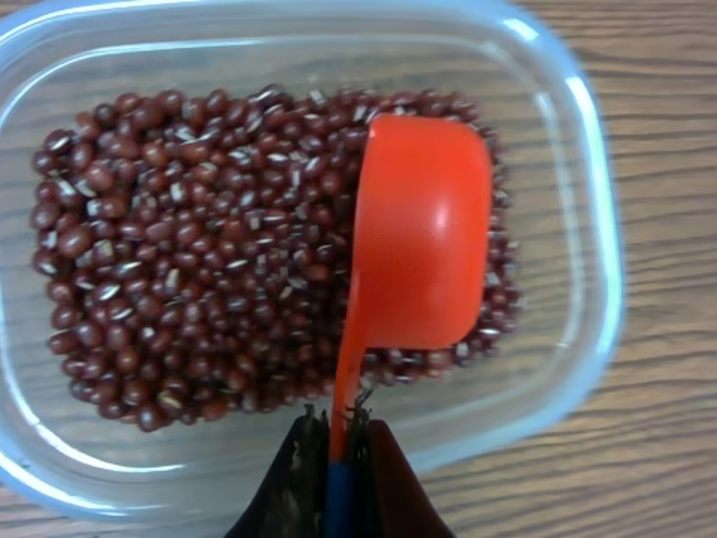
the depth at pixel column 303, row 115?
(a) 7.4 centimetres
(b) 13.9 centimetres
b
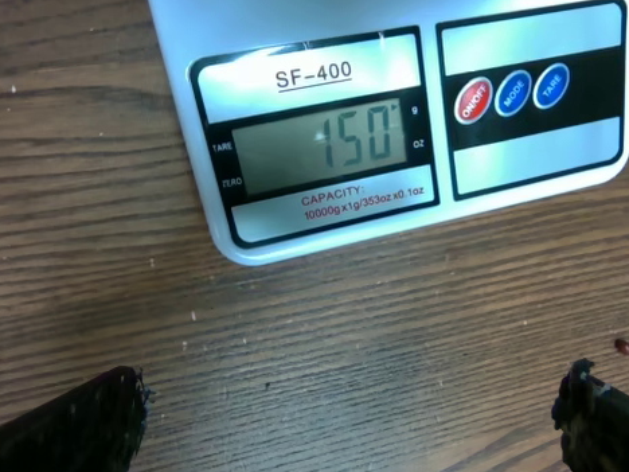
the depth at pixel column 383, row 225?
(a) 14.3 centimetres
(b) 31.4 centimetres
(c) 68.9 centimetres
a
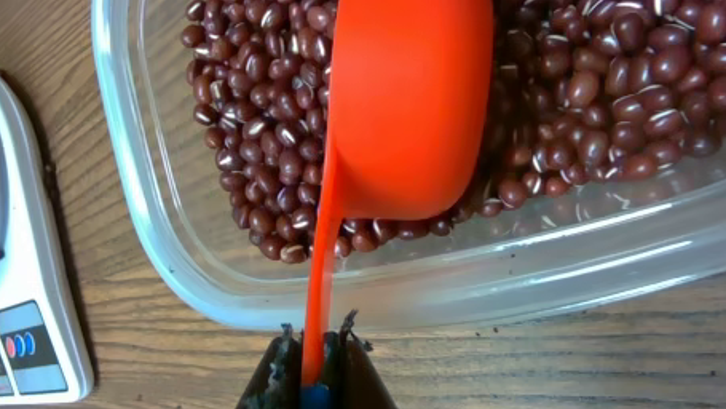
the depth at pixel column 29, row 184?
(a) 4.3 centimetres
(b) 28.2 centimetres
(c) 8.1 centimetres
(d) 15.1 centimetres
b
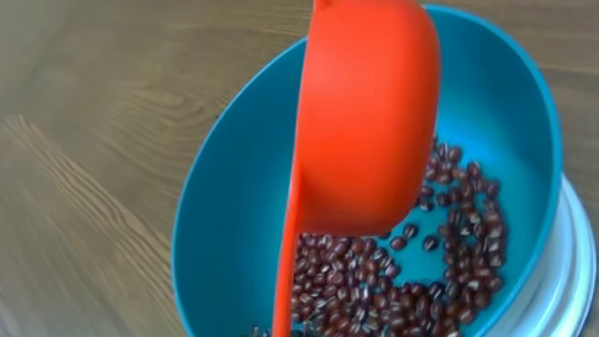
the depth at pixel column 250, row 174?
(a) 25.7 centimetres
(b) 102.0 centimetres
(c) 40.7 centimetres
(d) 64.4 centimetres
a
